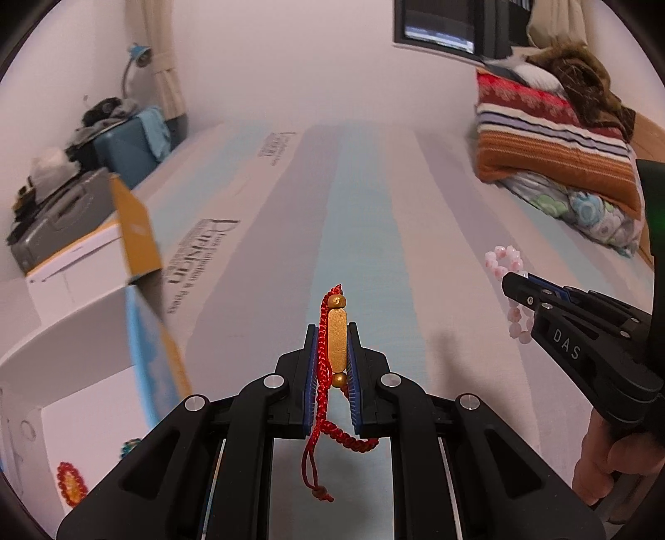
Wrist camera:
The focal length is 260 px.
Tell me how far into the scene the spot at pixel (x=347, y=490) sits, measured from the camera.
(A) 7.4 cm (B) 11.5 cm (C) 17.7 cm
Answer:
(C) 17.7 cm
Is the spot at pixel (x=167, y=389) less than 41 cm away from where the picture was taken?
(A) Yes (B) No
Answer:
(A) Yes
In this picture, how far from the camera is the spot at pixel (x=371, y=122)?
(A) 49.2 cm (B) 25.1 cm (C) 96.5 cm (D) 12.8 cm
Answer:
(C) 96.5 cm
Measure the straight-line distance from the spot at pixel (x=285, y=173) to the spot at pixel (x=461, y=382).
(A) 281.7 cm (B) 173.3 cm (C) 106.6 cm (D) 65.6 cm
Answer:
(D) 65.6 cm
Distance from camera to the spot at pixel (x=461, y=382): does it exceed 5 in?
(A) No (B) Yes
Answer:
(B) Yes
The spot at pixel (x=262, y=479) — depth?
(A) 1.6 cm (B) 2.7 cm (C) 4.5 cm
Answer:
(C) 4.5 cm
